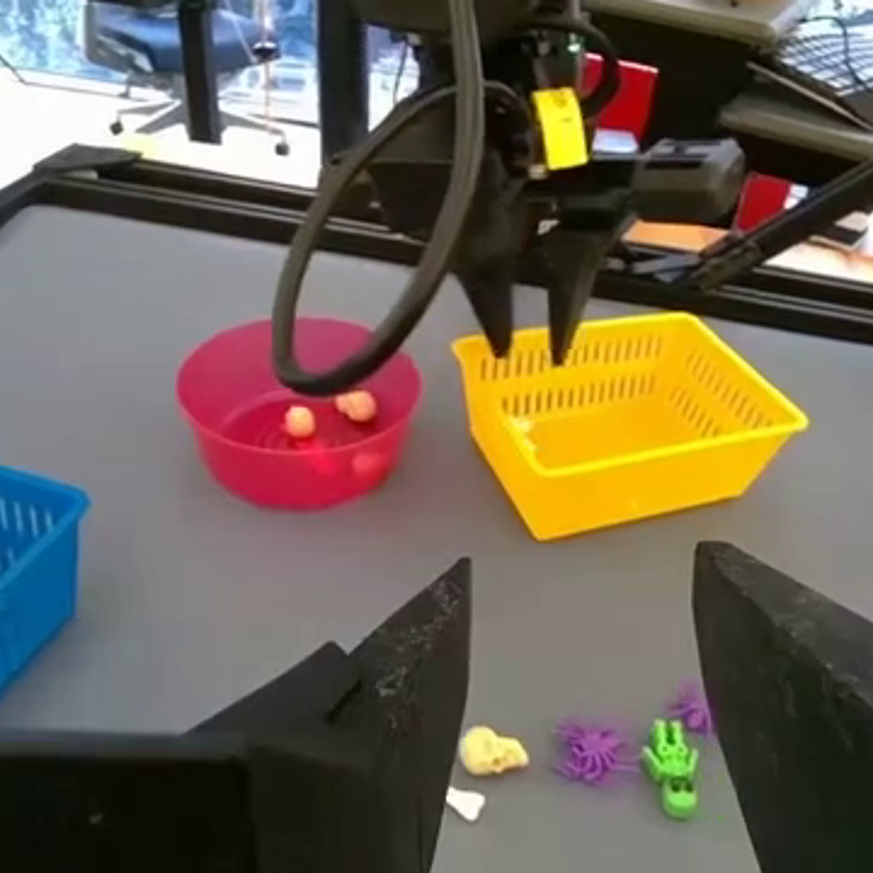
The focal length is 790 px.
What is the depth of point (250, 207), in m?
0.62
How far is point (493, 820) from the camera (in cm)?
27.2
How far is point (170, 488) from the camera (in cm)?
38.1
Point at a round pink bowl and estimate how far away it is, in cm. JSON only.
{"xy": [287, 474], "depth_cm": 35.9}
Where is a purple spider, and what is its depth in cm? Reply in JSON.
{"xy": [595, 750], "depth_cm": 29.0}
